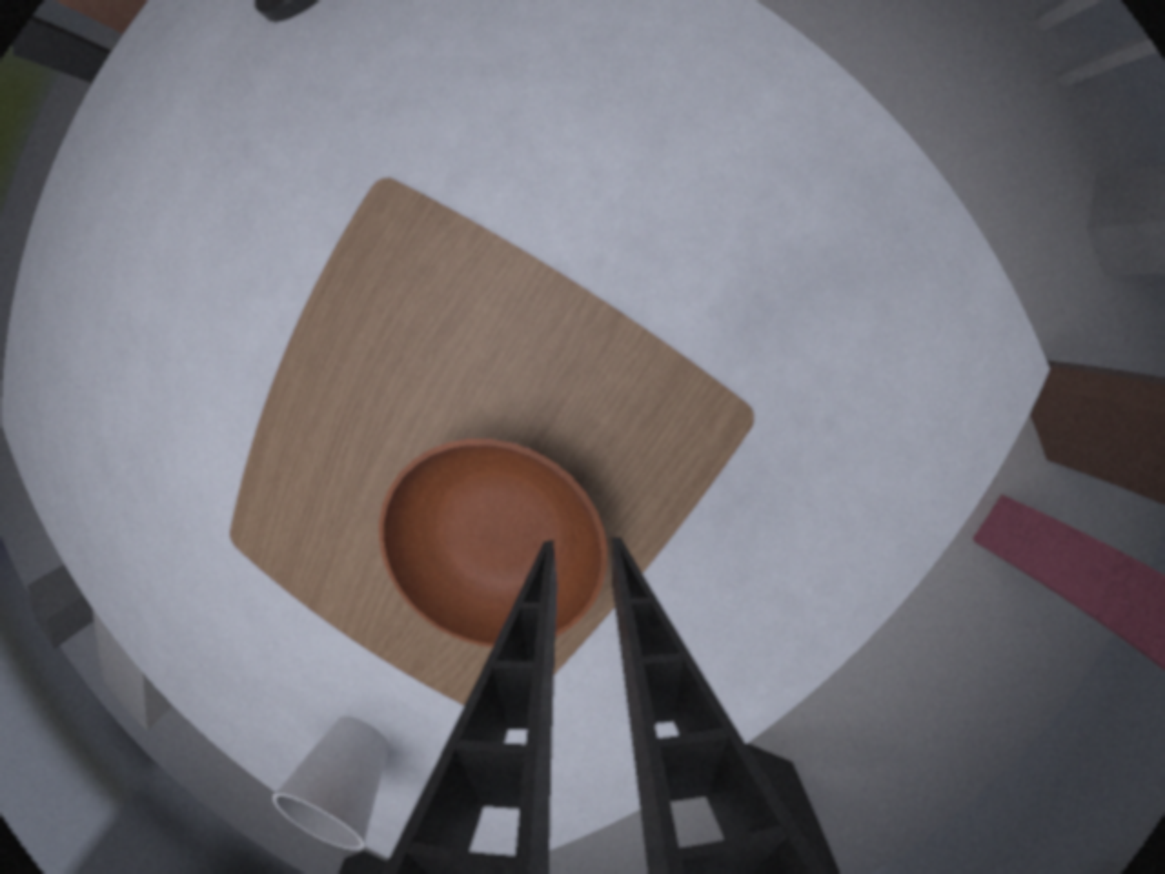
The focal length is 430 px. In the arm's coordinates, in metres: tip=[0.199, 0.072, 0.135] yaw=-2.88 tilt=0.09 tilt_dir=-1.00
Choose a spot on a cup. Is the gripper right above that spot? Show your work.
Cup: at (337, 783)
Going straight down, the gripper lands at: (585, 442)
Error right in the image ≈ -0.206 m
Error up in the image ≈ -0.253 m
Image right, in the arm's axes = (cos(yaw), sin(yaw)) = (cos(-2.88), sin(-2.88)) = (-0.966, -0.259)
Image up, in the arm's axes = (-sin(yaw), cos(yaw)) = (0.259, -0.966)
Move = error right × image right + error up × image up = -0.206 × (-0.966, -0.259) + (-0.253) × (0.259, -0.966) = (0.133, 0.298) m
Target = tip + move = (0.199, 0.072) + (0.133, 0.298) = (0.332, 0.370) m
Length of the move = √(0.133² + 0.298²) = 0.326 m
Lined up (within 0.02 m)? 0.326 ≥ 0.02, so no
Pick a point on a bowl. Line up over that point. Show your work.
Bowl: at (488, 536)
Going straight down, the gripper lands at: (585, 442)
Error right in the image ≈ -0.060 m
Error up in the image ≈ -0.055 m
Image right, in the arm's axes = (cos(yaw), sin(yaw)) = (cos(-2.88), sin(-2.88)) = (-0.966, -0.259)
Image up, in the arm's axes = (-sin(yaw), cos(yaw)) = (0.259, -0.966)
Move = error right × image right + error up × image up = -0.060 × (-0.966, -0.259) + (-0.055) × (0.259, -0.966) = (0.044, 0.069) m
Target = tip + move = (0.199, 0.072) + (0.044, 0.069) = (0.243, 0.141) m
Length of the move = √(0.044² + 0.069²) = 0.082 m
Lined up already (within 0.02 m)? 0.082 ≥ 0.02, so no
